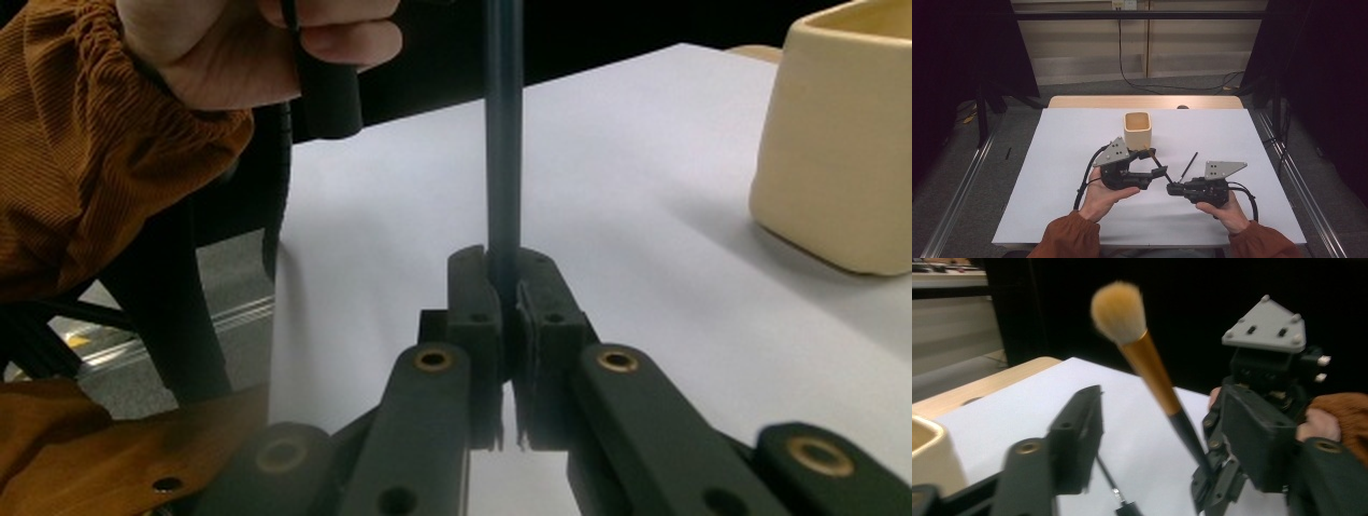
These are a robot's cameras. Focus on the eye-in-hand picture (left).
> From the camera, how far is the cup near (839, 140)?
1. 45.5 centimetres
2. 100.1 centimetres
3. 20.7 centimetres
3.
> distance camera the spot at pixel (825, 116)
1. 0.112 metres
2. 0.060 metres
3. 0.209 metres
3.
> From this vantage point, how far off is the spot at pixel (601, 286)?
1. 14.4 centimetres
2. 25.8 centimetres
2.
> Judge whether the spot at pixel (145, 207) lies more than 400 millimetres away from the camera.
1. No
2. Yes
1.
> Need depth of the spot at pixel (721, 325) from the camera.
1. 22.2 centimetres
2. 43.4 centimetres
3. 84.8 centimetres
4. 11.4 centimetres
1.
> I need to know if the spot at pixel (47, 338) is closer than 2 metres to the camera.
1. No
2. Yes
2.
